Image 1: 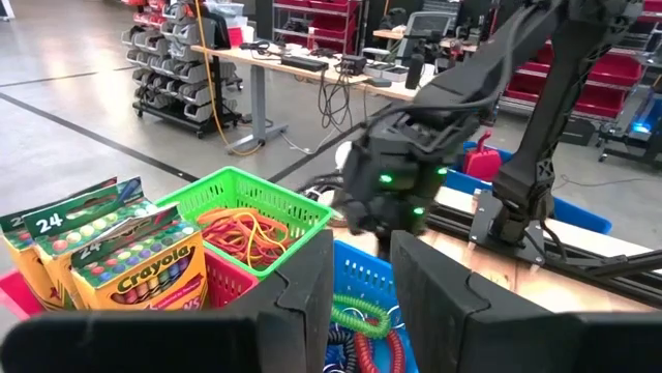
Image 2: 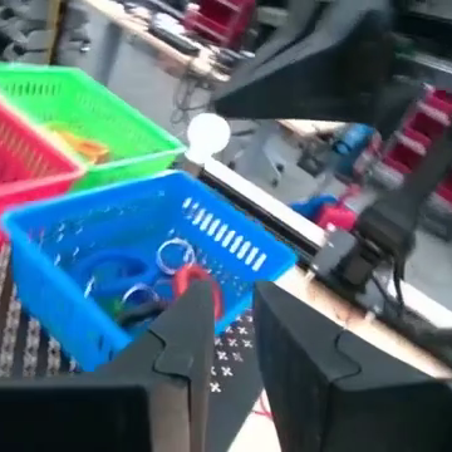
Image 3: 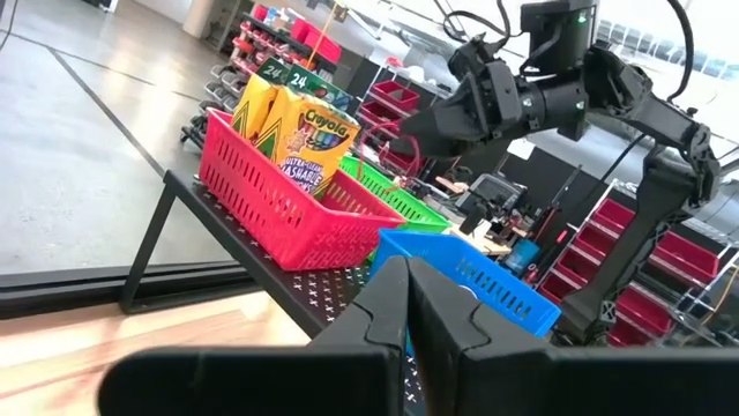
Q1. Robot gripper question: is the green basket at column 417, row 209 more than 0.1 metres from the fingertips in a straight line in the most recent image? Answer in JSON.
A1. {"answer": true}

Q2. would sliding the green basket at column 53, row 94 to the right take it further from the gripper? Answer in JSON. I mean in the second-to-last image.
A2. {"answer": false}

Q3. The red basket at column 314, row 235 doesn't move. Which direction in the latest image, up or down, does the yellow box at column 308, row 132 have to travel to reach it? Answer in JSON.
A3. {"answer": "down"}

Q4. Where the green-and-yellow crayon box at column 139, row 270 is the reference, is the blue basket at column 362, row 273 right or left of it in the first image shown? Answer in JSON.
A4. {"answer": "right"}

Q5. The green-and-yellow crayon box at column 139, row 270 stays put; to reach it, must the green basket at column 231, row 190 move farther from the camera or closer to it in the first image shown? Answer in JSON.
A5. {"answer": "closer"}

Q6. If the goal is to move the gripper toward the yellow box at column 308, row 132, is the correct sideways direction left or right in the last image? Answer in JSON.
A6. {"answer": "left"}

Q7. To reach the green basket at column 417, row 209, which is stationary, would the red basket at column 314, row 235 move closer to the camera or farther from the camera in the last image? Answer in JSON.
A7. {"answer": "farther"}

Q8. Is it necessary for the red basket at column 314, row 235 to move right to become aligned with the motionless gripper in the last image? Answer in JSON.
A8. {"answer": true}

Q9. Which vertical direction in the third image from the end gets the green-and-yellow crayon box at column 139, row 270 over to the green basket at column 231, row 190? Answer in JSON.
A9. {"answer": "up"}

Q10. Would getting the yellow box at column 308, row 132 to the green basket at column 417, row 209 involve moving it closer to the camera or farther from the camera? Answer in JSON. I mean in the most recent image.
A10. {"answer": "farther"}

